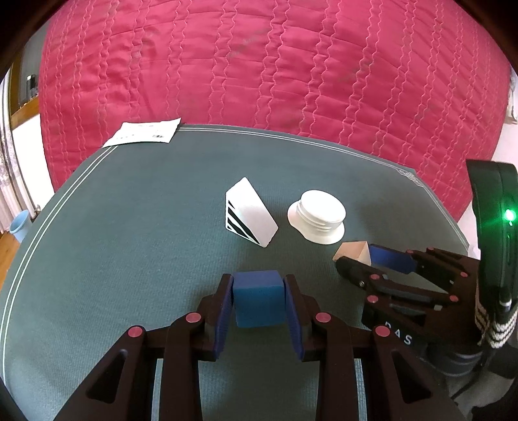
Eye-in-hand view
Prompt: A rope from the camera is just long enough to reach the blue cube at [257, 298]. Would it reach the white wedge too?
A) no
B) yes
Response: A)

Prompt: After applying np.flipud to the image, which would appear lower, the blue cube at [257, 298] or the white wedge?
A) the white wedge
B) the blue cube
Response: A)

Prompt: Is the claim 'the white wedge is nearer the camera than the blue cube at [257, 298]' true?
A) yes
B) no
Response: B)

